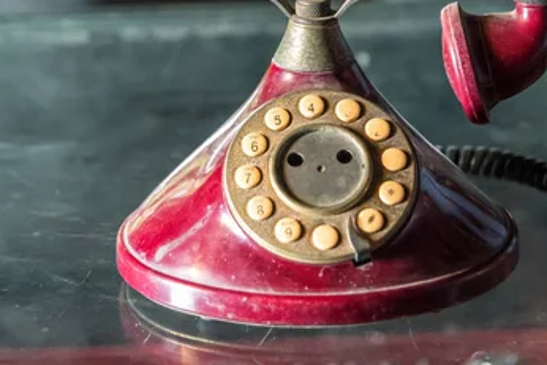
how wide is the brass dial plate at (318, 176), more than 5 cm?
Yep
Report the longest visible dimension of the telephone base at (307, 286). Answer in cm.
16.3 cm end to end.
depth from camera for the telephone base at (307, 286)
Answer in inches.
It's 36.4 in away.
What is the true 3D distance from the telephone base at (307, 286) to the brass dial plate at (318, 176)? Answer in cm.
About 4.6 cm apart.
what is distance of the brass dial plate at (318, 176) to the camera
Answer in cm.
Depth: 93.9 cm.
